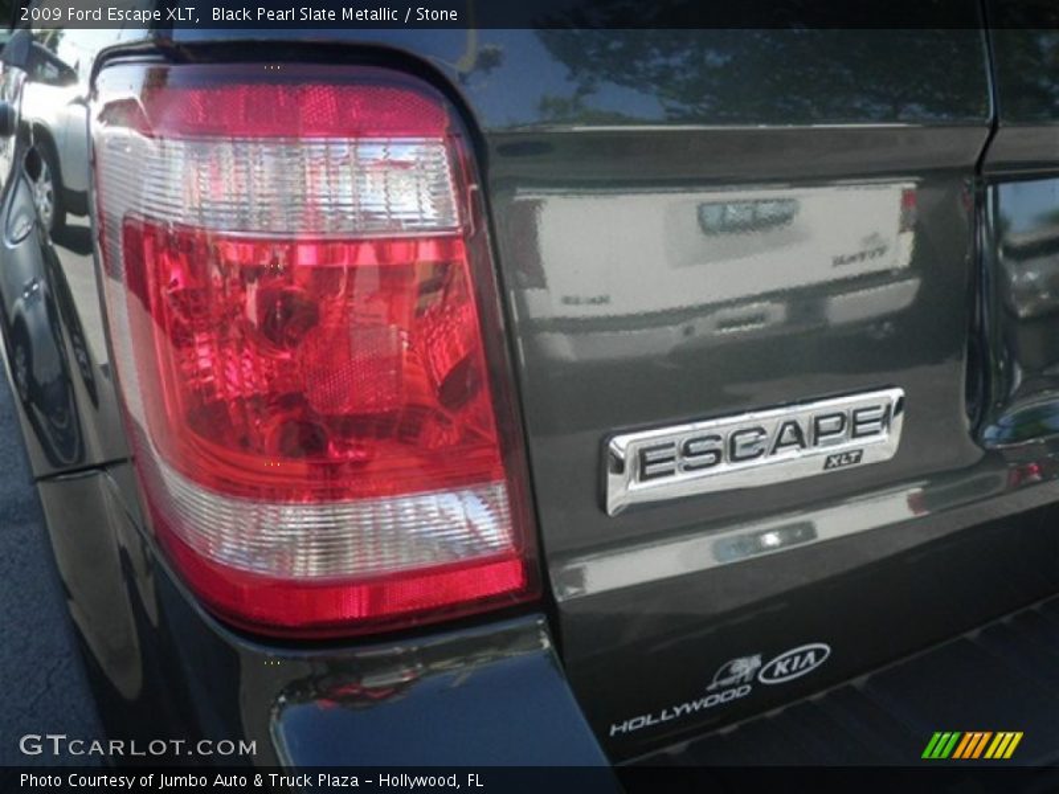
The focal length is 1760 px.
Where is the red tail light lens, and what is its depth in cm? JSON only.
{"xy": [311, 344], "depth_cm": 105.6}
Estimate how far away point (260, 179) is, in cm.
103.9
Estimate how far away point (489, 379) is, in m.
1.101
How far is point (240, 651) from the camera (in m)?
1.098
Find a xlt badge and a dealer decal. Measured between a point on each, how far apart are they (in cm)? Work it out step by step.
Xlt badge: at (753, 447), depth ~ 118.6 cm
Dealer decal: at (735, 684), depth ~ 125.6 cm
Difference across the image ~ 17.2 cm
Depth difference = 125.6 - 118.6 = 7.0 cm
Straight-line distance = sqrt(difference across the image**2 + depth difference**2) = sqrt(17.2**2 + 7.0**2) = 18.6 cm
